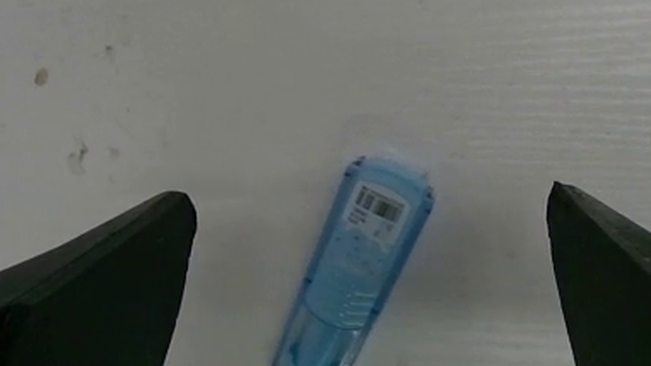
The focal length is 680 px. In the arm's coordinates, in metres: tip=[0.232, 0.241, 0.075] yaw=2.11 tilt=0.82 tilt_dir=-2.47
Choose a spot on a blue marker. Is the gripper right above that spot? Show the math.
Blue marker: pixel (383, 200)
Going straight down, the gripper lands at: (395, 175)
Error right in the image ≈ -0.003 m
Error up in the image ≈ -0.007 m
Image right, in the arm's axes = (cos(yaw), sin(yaw)) = (cos(2.11), sin(2.11)) = (-0.513, 0.858)
Image up, in the arm's axes = (-sin(yaw), cos(yaw)) = (-0.858, -0.513)
Move = error right × image right + error up × image up = -0.003 × (-0.513, 0.858) + (-0.007) × (-0.858, -0.513) = (0.008, 0.001) m
Target = tip + move = (0.232, 0.241) + (0.008, 0.001) = (0.240, 0.242) m
Distance to move = √(0.008² + 0.001²) = 0.008 m
Lined up (within 0.02 m)? 0.008 < 0.02, so yes
